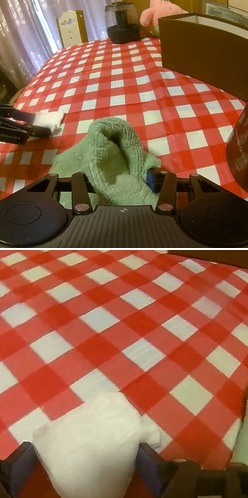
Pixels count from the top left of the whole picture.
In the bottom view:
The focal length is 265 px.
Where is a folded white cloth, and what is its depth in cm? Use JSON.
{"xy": [93, 443], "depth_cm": 14.1}
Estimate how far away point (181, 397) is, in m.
0.194
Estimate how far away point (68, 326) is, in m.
0.236
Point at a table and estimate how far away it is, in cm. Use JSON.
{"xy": [30, 309], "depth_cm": 25.0}
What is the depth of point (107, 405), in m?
0.157
